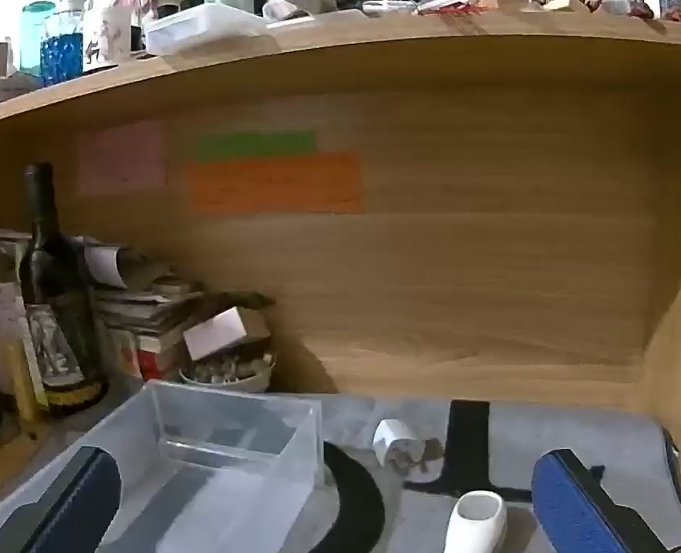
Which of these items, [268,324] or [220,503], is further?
[268,324]

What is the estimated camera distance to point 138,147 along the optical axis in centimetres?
56.8

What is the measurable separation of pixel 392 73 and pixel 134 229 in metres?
0.390

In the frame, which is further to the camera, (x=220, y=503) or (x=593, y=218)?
(x=593, y=218)

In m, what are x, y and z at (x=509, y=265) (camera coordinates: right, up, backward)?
(0.177, 0.013, -0.496)

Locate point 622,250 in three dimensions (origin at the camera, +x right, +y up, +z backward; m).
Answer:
(0.295, 0.032, -0.457)

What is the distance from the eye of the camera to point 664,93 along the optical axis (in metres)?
0.387

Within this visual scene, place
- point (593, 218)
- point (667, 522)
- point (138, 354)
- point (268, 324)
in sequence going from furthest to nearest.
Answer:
point (268, 324), point (138, 354), point (593, 218), point (667, 522)

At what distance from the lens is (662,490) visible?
31.9 cm

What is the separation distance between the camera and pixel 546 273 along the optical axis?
1.597 feet

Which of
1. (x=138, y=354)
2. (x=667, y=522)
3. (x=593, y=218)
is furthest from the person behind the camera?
(x=138, y=354)

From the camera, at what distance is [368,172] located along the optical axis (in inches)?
20.10

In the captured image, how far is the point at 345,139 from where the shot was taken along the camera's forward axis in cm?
50.8

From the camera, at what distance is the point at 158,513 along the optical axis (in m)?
0.345

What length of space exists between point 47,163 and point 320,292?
32.7cm

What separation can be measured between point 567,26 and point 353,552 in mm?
369

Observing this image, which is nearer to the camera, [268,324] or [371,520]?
[371,520]

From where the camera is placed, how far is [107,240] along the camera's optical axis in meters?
0.612

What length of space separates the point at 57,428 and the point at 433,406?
39.2cm

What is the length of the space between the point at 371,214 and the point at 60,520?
1.544 feet

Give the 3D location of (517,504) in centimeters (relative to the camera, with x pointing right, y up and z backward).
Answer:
(14.3, -17.8, -34.5)

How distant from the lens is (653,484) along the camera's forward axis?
0.330 meters

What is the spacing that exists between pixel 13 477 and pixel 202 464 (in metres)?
0.197
